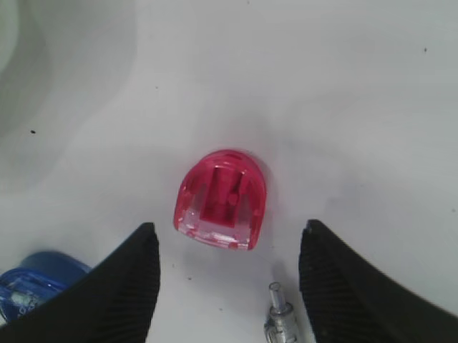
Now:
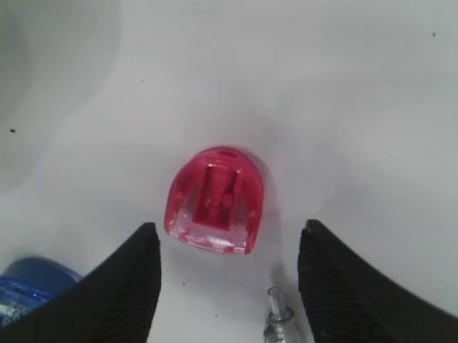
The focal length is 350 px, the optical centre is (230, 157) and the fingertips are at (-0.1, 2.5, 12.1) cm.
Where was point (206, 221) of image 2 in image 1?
[212, 219]
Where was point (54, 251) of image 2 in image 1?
[67, 245]
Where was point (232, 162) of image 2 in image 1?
[238, 164]
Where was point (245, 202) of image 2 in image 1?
[249, 201]
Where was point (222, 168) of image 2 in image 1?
[229, 169]
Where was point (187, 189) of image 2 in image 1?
[195, 188]
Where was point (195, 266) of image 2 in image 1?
[200, 261]
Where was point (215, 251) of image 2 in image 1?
[220, 246]
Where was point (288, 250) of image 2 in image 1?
[289, 247]
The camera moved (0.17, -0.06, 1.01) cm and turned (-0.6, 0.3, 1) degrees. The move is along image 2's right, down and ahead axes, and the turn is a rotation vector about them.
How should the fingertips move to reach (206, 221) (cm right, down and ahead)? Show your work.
In image 1: (212, 219)
Lens distortion: small
Without the rotation = (212, 219) rotated by (0.6, -0.3, -1) degrees = (211, 216)
Disparity in x = 211 − 206 = 5 px, too small to triangulate
Depth ≈ 13.5 cm
Right of the camera = (x − centre x) × depth / focal length = (206 − 230) × 13.5 / 350 = -0.9 cm
Down from the camera = (y − centre y) × depth / focal length = (221 − 157) × 13.5 / 350 = 2.5 cm
Offset = (right, down, depth) − fingertips = (-0.9, 2.5, 13.5) − (-0.1, 2.5, 12.1) = (-0.8, 0.0, 1.4) cm
If I closed now, would that point be between the fingertips? maybe
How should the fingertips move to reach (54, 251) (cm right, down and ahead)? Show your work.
In image 1: (67, 245)
Lens distortion: small
Without the rotation = (67, 245) rotated by (0.6, -0.3, -1) degrees = (67, 244)
Disparity in x = 67 − 54 = 13 px
Pixels from centre = 67 − 230 = -163 px
Depth = (focal length × move right − pixels from centre × move ahead) / disparity = (350 × 0.17 − (-163) × 1.01) / 13 = (59.5 − (-164.63)) / 13 = 224.13 / 13 = 17.2 cm
Right of the camera = (x − centre x) × depth / focal length = (54 − 230) × 17.2 / 350 = -8.6 cm
Down from the camera = (y − centre y) × depth / focal length = (251 − 157) × 17.2 / 350 = 4.6 cm
Offset = (right, down, depth) − fingertips = (-8.6, 4.6, 17.2) − (-0.1, 2.5, 12.1) = (-8.5, 2.1, 5.1) cm
If I closed now, would that point be between the fingertips? no
